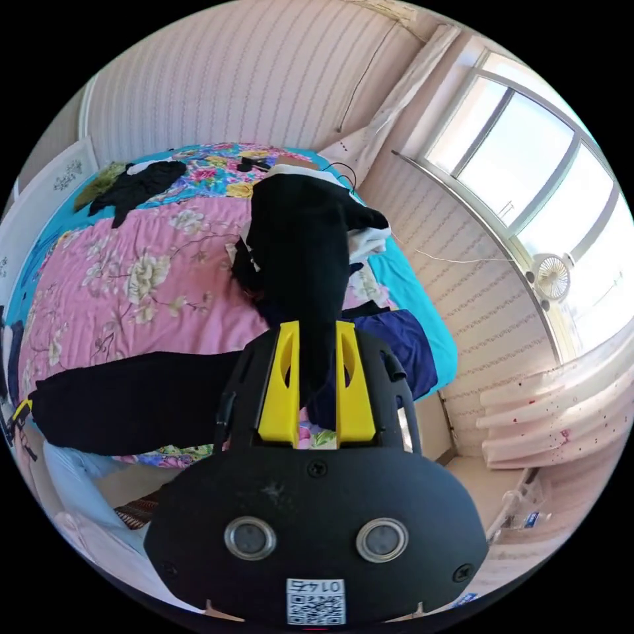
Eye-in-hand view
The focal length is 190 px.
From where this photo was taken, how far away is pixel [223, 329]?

38.7 cm

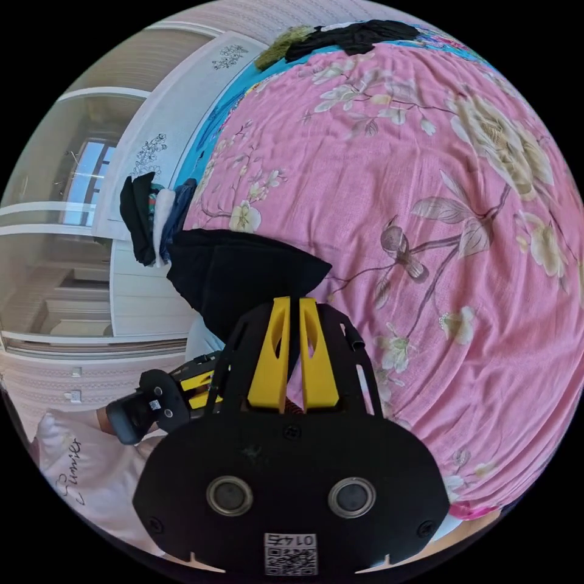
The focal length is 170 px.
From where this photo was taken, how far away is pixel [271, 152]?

24.3 cm

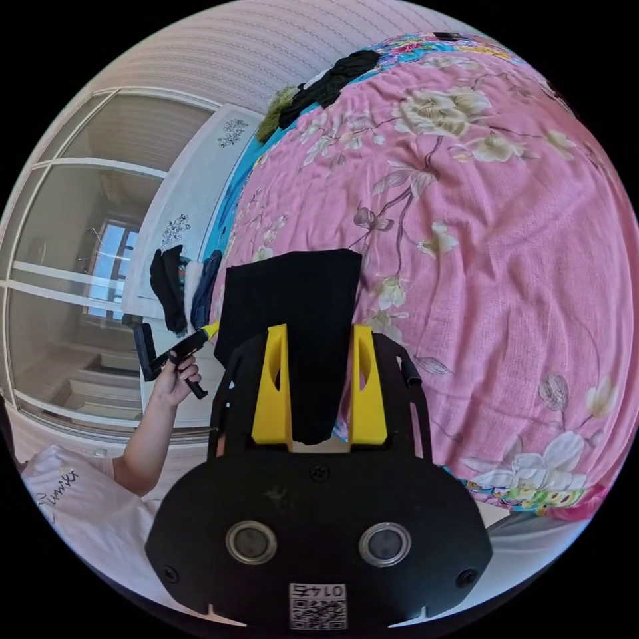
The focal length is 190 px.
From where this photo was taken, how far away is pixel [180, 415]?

114.0 cm

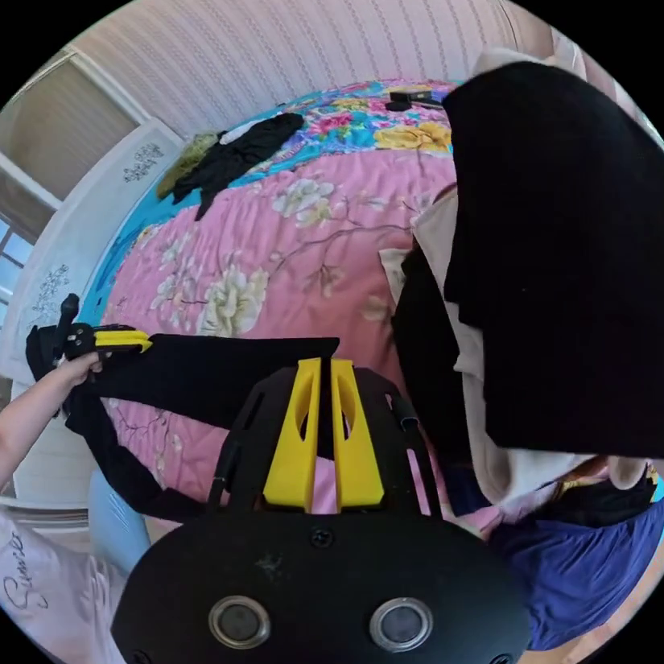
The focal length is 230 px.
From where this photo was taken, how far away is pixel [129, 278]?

59.3 cm

